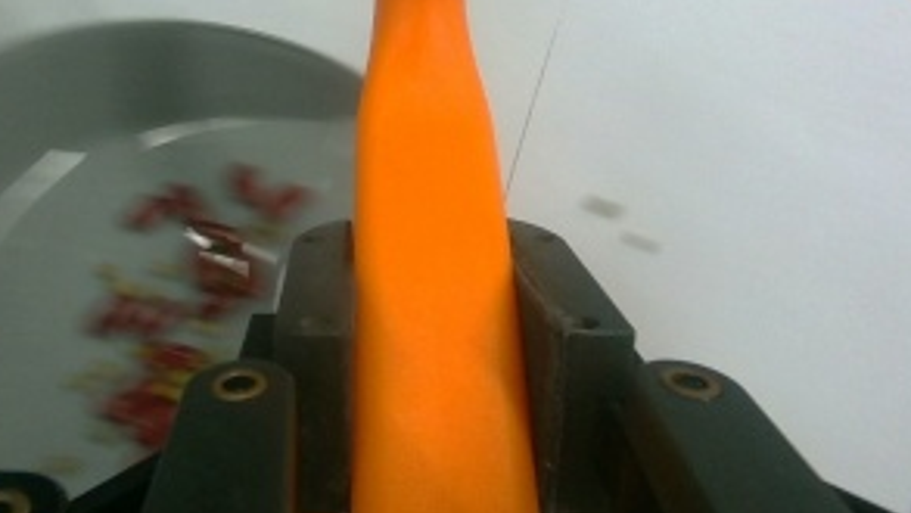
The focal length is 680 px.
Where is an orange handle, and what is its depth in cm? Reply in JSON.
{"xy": [436, 334], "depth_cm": 8.4}
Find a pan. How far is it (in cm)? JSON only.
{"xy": [13, 178], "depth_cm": 22.9}
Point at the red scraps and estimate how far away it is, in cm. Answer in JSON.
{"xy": [129, 315], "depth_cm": 20.3}
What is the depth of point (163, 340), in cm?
19.9
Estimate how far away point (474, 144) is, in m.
0.099
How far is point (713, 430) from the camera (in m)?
0.063
